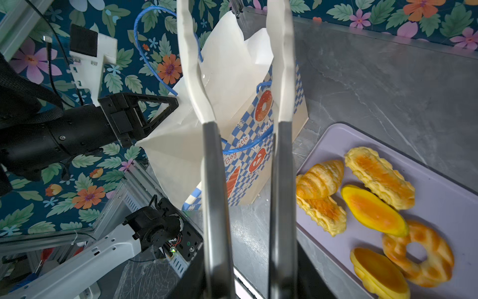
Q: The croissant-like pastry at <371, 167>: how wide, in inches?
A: About 2.5in.
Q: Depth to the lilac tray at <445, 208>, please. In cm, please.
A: Its depth is about 33.7cm.
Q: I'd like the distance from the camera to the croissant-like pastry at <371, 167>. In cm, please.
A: 36.1cm.
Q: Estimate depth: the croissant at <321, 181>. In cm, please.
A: 35.6cm or so.
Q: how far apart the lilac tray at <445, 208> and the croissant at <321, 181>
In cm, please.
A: I get 25.0cm.
